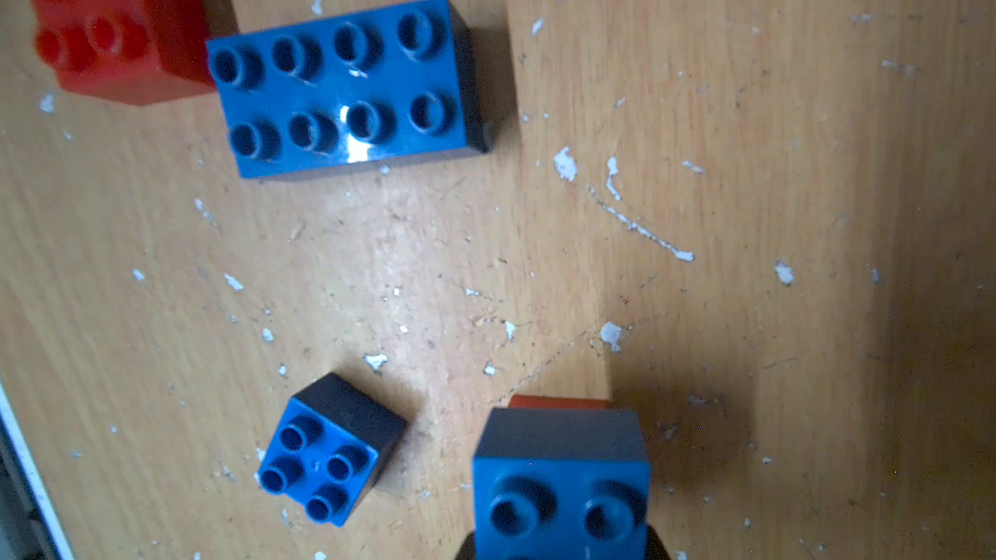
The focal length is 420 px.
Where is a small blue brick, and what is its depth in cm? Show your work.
Position in the image: (337, 433)
Endpoints: (280, 420), (375, 480)
Apparent size = sqrt((375 - 280)^2 + (480 - 420)^2) = 112 px
Real size ≈ 3.2 cm
Depth = focal length * real size / apparent size = 420 * 3.2 / 112 = 12.0 cm
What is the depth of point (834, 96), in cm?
10.7
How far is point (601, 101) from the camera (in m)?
0.113
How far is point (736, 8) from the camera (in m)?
0.105
